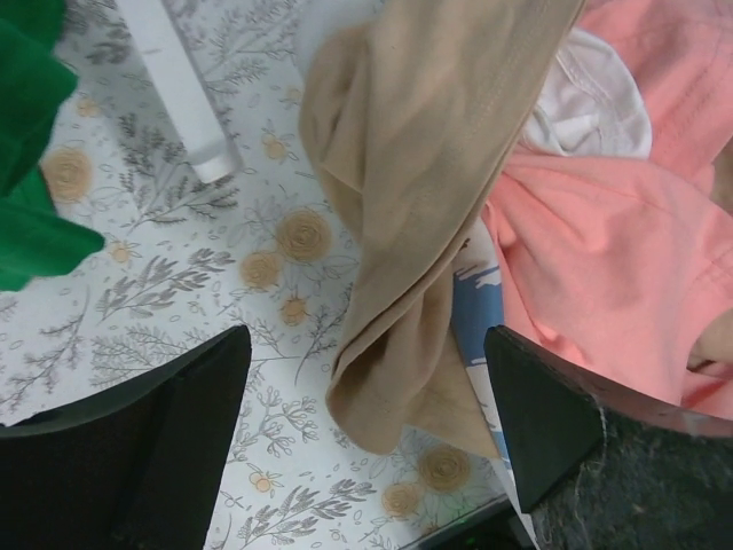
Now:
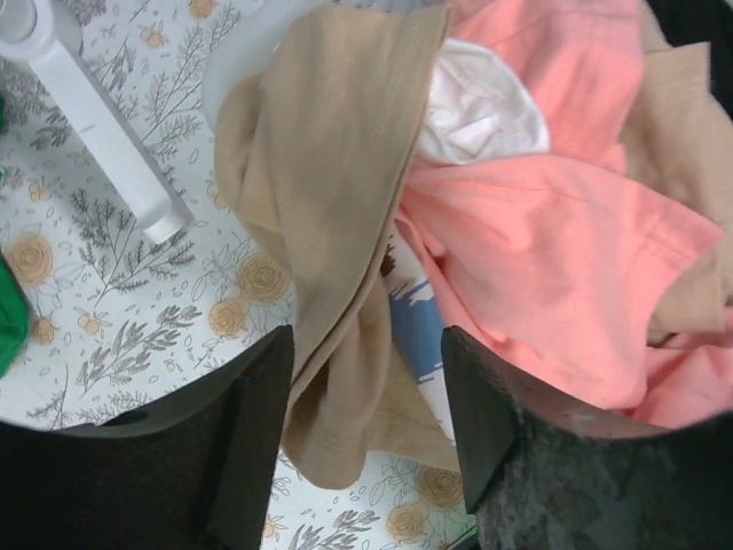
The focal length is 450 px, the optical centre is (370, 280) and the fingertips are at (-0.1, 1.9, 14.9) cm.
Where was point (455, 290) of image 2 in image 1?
[516, 281]
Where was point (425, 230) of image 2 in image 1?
[502, 216]
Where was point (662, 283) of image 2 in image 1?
[715, 310]
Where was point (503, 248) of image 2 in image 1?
[577, 247]
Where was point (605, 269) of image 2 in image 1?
[672, 286]
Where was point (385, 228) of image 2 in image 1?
[477, 205]
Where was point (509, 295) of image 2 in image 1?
[576, 294]
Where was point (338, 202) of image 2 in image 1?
[431, 171]
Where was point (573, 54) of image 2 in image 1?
[693, 65]
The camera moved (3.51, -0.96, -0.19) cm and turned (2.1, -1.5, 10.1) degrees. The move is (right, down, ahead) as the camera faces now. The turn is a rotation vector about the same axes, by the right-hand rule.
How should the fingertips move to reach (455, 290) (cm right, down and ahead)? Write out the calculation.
Same point in image 1: (516, 281)
Lens distortion: small
Corrected for the turn = (516, 281) rotated by (-2.1, 1.5, -10.1) degrees = (528, 271)
Parallax in x = 528 - 455 = 73 px
Pixels from centre = 528 - 370 = 158 px
Depth = (focal length * move right - pixels from centre * move ahead) / parallax = (450 * 3.51 - 158 * (-0.19)) / 73 = (1579.5 - (-30.02)) / 73 = 1609.52 / 73 = 22.0 cm
Right of the camera = (x - centre x) * depth / focal length = (455 - 370) * 22.0 / 450 = 4.2 cm
Down from the camera = (y - centre y) * depth / focal length = (290 - 280) * 22.0 / 450 = 0.5 cm
From the fingertips = (right, down, depth) - fingertips = (4.2, 0.5, 22.0) - (-0.1, 1.9, 14.9) = (4.3, -1.4, 7.1) cm
If I closed now, would that point be between the fingertips? no
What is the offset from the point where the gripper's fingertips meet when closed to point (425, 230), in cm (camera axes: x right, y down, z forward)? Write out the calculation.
Same point in image 1: (502, 216)
Lens distortion: small
Corrected for the turn = (502, 216) rotated by (-2.1, 1.5, -10.1) degrees = (502, 209)
Parallax in x = 502 - 425 = 77 px
Pixels from centre = 502 - 370 = 132 px
Depth = (focal length * move right - pixels from centre * move ahead) / parallax = (450 * 3.51 - 132 * (-0.19)) / 77 = (1579.5 - (-25.08)) / 77 = 1604.58 / 77 = 20.8 cm
Right of the camera = (x - centre x) * depth / focal length = (425 - 370) * 20.8 / 450 = 2.5 cm
Down from the camera = (y - centre y) * depth / focal length = (230 - 280) * 20.8 / 450 = -2.3 cm
From the fingertips = (right, down, depth) - fingertips = (2.5, -2.3, 20.8) - (-0.1, 1.9, 14.9) = (2.6, -4.2, 5.9) cm
If I closed now, would that point be between the fingertips? no
